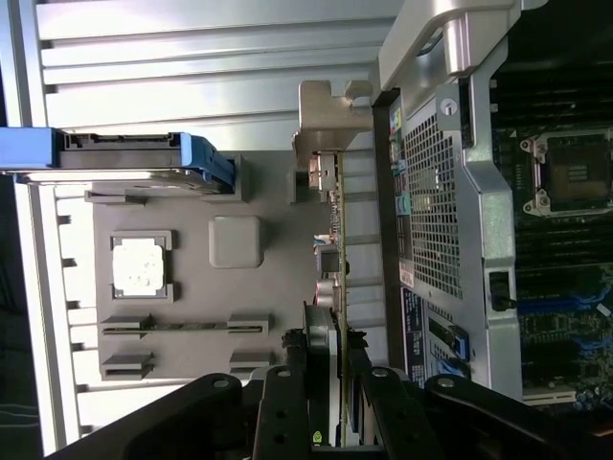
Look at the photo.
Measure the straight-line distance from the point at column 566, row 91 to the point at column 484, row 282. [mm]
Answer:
251 mm
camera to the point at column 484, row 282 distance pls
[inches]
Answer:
7.3 in
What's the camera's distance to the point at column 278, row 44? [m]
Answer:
0.344 m
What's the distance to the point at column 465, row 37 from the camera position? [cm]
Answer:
18.4 cm
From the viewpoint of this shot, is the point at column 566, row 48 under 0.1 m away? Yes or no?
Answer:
no
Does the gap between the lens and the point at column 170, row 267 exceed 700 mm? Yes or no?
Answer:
no
